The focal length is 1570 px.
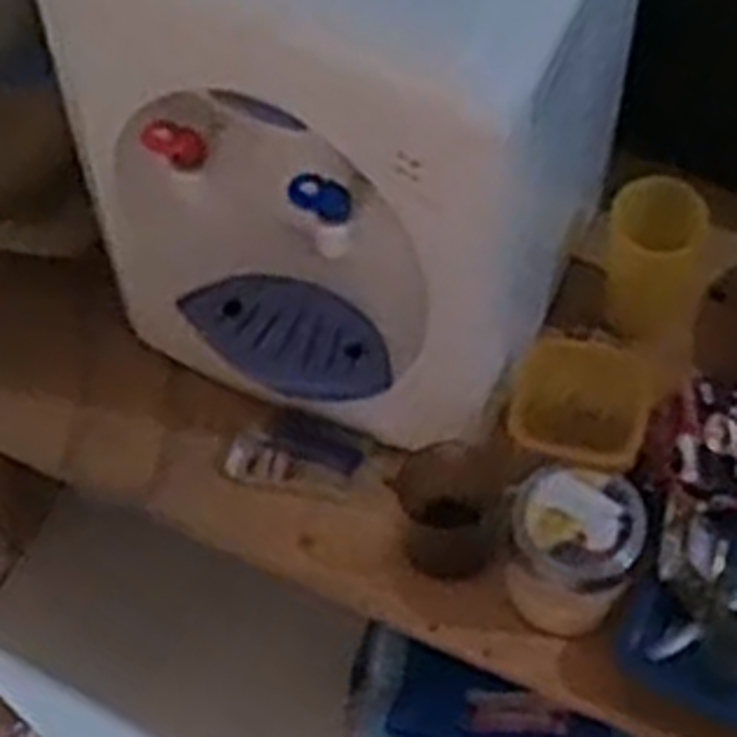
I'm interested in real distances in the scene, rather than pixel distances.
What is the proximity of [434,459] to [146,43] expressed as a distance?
13.85 inches

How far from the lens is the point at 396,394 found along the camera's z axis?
3.743ft

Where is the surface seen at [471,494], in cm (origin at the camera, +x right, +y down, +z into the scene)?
(7.5, 9.1, 112.7)

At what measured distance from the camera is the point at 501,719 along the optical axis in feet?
4.30

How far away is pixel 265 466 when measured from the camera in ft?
3.85

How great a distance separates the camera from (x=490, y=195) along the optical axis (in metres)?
0.95

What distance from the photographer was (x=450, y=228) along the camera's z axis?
966 mm

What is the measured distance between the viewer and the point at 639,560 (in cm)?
108.7

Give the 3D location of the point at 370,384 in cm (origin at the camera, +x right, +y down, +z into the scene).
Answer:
(0.2, 1.2, 115.1)

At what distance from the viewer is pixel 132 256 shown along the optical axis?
1180mm

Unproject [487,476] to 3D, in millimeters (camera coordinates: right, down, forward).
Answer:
(86, 77, 1120)

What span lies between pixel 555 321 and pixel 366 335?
0.722 ft

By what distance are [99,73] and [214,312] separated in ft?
0.77

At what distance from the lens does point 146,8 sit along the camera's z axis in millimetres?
953

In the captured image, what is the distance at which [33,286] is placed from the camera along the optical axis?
4.024 feet
